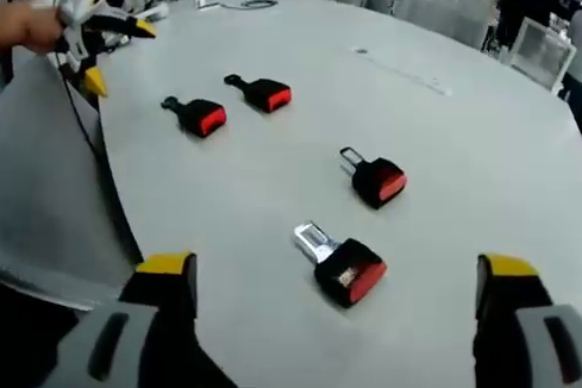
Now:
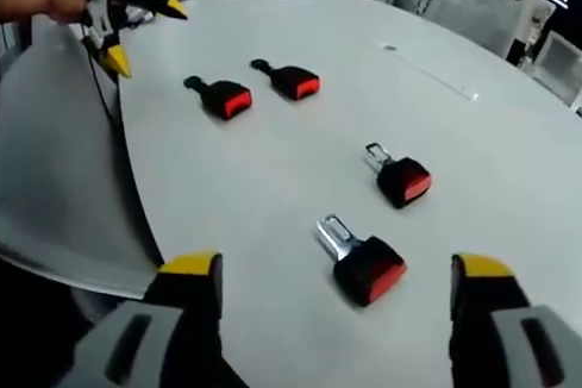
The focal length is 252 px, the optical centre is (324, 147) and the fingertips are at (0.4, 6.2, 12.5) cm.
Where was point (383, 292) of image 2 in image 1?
[365, 292]
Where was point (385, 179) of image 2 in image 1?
[359, 181]
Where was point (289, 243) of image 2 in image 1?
[269, 250]
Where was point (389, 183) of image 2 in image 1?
[364, 185]
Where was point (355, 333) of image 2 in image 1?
[341, 335]
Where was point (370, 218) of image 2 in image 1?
[347, 220]
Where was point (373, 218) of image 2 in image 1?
[349, 220]
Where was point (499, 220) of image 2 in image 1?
[480, 212]
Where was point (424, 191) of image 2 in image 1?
[399, 189]
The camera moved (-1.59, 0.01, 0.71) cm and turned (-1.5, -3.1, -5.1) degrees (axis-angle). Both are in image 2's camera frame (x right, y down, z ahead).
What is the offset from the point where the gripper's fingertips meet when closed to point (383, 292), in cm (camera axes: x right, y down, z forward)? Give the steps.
Match in image 1: (365, 292)
Lens distortion: too large to triangulate
Estimated depth ≈ 17.8 cm
Right of the camera ≈ 4.8 cm
Down from the camera ≈ 11.9 cm
Offset = (right, down, depth) - fingertips = (4.8, 11.9, 17.8) - (0.4, 6.2, 12.5) = (4.4, 5.7, 5.3) cm
Would closing now pinch that exact spot? no
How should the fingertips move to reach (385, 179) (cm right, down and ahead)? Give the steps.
Match in image 1: (359, 181)
Lens distortion: too large to triangulate
Estimated depth ≈ 26.5 cm
Right of the camera = (x - centre x) * depth / focal length = (385 - 324) * 26.5 / 252 = 6.4 cm
Down from the camera = (y - centre y) * depth / focal length = (179 - 147) * 26.5 / 252 = 3.4 cm
Offset = (right, down, depth) - fingertips = (6.4, 3.4, 26.5) - (0.4, 6.2, 12.5) = (6.0, -2.8, 14.0) cm
Would closing now pinch that exact spot? no
